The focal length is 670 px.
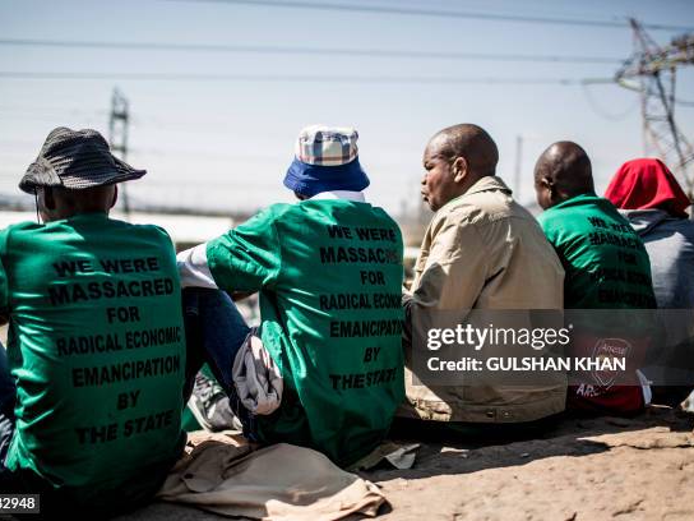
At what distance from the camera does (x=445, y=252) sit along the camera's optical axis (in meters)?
3.05

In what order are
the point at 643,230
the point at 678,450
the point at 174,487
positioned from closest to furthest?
the point at 174,487, the point at 678,450, the point at 643,230

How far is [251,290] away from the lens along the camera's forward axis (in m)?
2.78

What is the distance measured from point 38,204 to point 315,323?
3.75 ft

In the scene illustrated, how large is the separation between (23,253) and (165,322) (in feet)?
1.73

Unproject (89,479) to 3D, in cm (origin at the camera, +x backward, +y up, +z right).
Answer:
(-226, -74, -87)

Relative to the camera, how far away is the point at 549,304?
320 centimetres

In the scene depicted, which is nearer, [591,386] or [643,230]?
[591,386]

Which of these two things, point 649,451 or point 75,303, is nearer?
point 75,303

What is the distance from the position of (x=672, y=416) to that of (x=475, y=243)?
5.63 ft

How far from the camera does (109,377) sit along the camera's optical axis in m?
2.26

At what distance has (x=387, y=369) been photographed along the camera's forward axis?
290cm

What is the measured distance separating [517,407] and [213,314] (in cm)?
148

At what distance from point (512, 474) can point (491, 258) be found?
0.94 m

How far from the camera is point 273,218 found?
2640mm

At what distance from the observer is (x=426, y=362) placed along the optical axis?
3153mm

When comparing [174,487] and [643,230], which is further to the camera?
[643,230]

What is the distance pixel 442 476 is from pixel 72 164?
1.90 metres

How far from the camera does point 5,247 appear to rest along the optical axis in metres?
2.18

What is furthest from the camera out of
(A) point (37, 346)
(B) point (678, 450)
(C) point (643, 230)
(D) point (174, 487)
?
(C) point (643, 230)

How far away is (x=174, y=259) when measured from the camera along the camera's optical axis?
100 inches

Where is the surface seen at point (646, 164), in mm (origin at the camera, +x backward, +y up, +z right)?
(-4531, 649, 2016)

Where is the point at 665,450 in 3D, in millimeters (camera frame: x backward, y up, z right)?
(-3103, -874, 1469)
